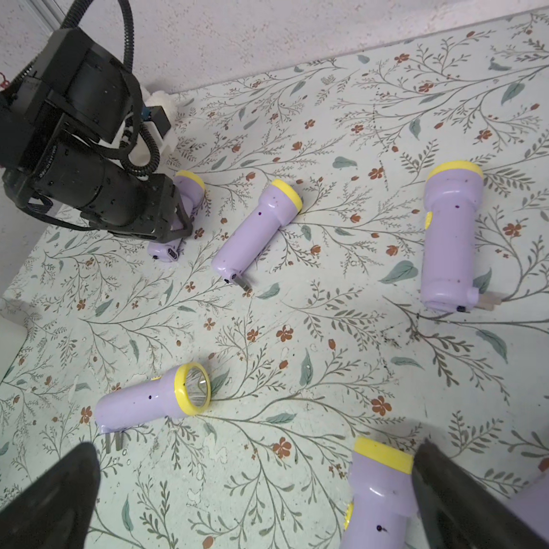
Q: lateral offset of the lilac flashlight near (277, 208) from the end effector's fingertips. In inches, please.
0.8 inches right.
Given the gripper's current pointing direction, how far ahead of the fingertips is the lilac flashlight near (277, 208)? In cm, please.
29.2 centimetres.
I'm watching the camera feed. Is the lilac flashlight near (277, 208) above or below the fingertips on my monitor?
Above.
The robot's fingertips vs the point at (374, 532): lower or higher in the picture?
Higher.
